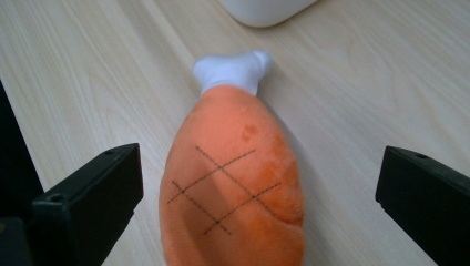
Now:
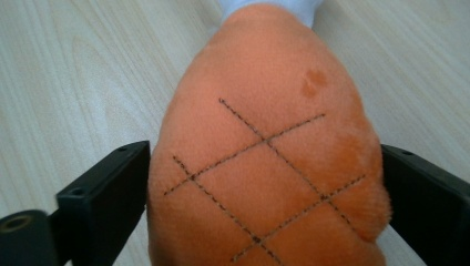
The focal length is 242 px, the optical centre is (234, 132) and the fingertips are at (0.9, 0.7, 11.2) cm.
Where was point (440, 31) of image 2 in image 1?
[351, 83]
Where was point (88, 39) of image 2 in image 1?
[116, 109]
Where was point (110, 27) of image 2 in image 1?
[130, 99]
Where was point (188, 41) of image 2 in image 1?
[182, 104]
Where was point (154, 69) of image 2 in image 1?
[161, 125]
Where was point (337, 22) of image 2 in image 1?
[282, 83]
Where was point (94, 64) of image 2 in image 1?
[121, 126]
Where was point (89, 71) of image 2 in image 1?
[118, 130]
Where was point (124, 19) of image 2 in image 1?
[139, 93]
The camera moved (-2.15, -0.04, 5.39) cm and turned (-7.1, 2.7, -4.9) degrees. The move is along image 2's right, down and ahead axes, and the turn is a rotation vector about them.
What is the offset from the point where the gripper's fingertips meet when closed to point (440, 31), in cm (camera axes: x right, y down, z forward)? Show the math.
Match in image 1: (351, 83)
Lens distortion: small
With the camera's turn undone = (351, 83) rotated by (7.1, -2.7, 4.9) degrees = (346, 62)
Shift in x = 346 - 440 = -94 px
Pixels from centre = 346 - 234 = 112 px
Depth = (focal length * move right - pixels from centre * move ahead) / shift = (242 * (-2.15) - 112 * 5.39) / (-94) = (-520.3 - 603.68) / (-94) = -1123.98 / (-94) = 12.0 cm
Right of the camera = (x - centre x) * depth / focal length = (440 - 234) * 12.0 / 242 = 10.2 cm
Down from the camera = (y - centre y) * depth / focal length = (31 - 132) * 12.0 / 242 = -5.0 cm
Offset = (right, down, depth) - fingertips = (10.2, -5.0, 12.0) - (0.9, 0.7, 11.2) = (9.3, -5.7, 0.8) cm
If I closed now, would that point be between the fingertips? no
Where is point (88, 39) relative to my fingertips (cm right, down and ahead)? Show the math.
Match in image 1: (116, 109)
Lens distortion: small
With the camera's turn undone = (116, 109) rotated by (7.1, -2.7, 4.9) degrees = (102, 66)
Shift in y = 66 - 39 = 27 px
Pixels from centre = 66 - 132 = -66 px
Depth = (focal length * move down - pixels from centre * move ahead) / shift = (242 * (-0.04) - (-66) * 5.39) / 27 = (-9.68 - (-355.74)) / 27 = 346.06 / 27 = 12.8 cm
Right of the camera = (x - centre x) * depth / focal length = (88 - 234) * 12.8 / 242 = -7.7 cm
Down from the camera = (y - centre y) * depth / focal length = (39 - 132) * 12.8 / 242 = -4.9 cm
Offset = (right, down, depth) - fingertips = (-7.7, -4.9, 12.8) - (0.9, 0.7, 11.2) = (-8.6, -5.6, 1.6) cm
If I closed now, would that point be between the fingertips? no
